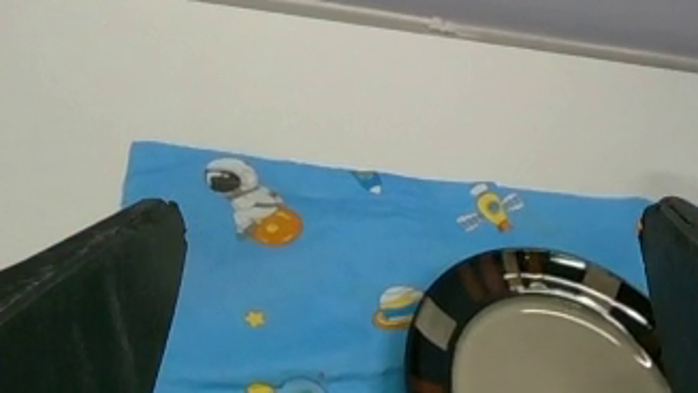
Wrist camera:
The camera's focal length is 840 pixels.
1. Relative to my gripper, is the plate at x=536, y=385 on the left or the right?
Right.
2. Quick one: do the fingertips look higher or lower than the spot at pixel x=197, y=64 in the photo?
Lower.
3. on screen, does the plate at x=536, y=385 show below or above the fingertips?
Below.
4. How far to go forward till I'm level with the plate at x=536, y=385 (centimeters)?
Approx. 11.8 centimeters.
